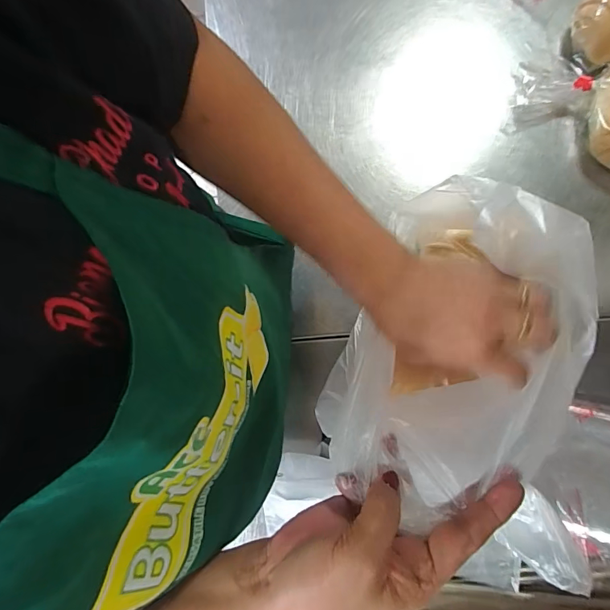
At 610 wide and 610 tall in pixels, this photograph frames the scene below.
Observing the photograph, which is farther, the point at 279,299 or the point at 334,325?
the point at 334,325

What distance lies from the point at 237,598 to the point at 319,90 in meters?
0.505

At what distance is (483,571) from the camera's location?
40.8cm

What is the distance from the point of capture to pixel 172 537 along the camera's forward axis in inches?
8.45

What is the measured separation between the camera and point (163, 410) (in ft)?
0.497

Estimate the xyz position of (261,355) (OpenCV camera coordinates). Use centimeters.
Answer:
(-2.7, 3.3, 26.5)

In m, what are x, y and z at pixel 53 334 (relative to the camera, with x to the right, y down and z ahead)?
(-0.088, 0.010, 0.148)

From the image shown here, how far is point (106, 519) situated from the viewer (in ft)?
0.558

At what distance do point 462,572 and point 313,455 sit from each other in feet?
0.653

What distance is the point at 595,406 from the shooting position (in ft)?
1.364

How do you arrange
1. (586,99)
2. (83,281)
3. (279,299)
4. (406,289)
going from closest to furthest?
(83,281) → (406,289) → (279,299) → (586,99)

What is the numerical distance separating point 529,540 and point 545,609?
4.02 inches

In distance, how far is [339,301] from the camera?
46.9 cm

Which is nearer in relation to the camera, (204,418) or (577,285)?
(204,418)

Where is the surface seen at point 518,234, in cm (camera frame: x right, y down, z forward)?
(14.7, -4.8, 27.3)

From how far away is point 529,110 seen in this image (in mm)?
461

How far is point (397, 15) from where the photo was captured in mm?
501

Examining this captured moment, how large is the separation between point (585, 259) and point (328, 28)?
418 millimetres

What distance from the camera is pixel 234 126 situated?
0.266 m

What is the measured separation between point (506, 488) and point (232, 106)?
288mm

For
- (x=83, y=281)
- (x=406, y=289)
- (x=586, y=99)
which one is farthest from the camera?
(x=586, y=99)

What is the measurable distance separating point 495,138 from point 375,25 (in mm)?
203
